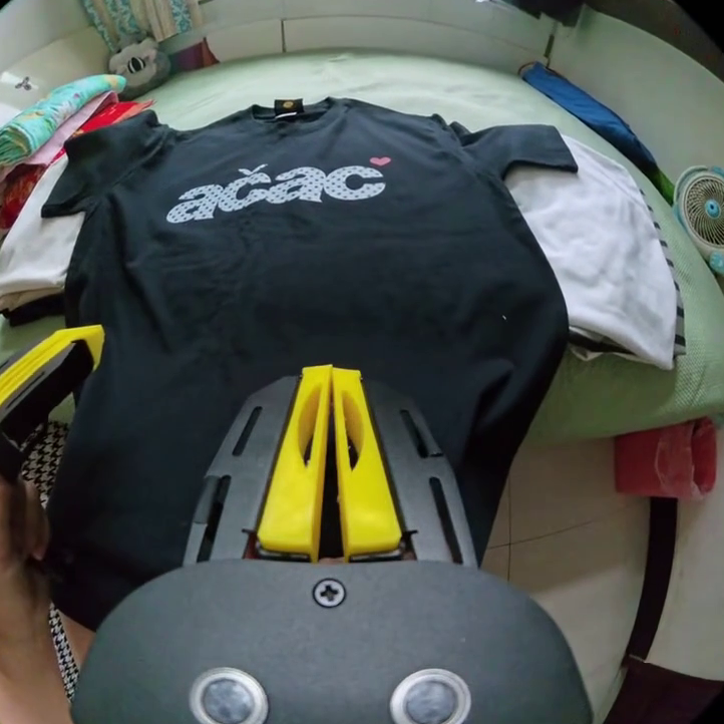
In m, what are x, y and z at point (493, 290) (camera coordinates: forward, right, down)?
(0.245, 0.124, -0.068)

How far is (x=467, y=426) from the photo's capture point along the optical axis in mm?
203

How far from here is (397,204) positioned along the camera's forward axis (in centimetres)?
30.6

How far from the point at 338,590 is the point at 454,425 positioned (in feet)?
0.586

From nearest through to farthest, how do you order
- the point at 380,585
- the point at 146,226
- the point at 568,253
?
1. the point at 380,585
2. the point at 568,253
3. the point at 146,226

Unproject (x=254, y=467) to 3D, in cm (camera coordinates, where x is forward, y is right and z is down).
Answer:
(7.0, -3.0, 2.9)

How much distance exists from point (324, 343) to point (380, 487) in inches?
7.40

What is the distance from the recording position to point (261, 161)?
1.142 feet

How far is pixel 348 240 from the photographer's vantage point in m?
0.287

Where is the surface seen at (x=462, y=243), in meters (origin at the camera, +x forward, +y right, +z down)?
(0.274, 0.107, -0.125)

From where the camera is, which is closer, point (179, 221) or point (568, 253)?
point (568, 253)

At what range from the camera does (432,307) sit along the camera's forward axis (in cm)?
25.4

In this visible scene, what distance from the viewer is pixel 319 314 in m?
0.256

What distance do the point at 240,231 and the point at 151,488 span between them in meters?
0.292

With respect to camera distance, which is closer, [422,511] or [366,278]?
[422,511]

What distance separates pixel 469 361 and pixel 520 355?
4.4 centimetres

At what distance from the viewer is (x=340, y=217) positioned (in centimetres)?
30.1

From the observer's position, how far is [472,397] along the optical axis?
0.698ft

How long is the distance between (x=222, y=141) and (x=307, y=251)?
1.130 ft

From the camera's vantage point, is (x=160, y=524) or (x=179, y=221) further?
(x=179, y=221)

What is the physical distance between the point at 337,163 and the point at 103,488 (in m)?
0.480

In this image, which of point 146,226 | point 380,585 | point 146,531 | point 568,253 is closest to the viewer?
point 380,585

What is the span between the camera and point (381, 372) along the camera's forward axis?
236 mm
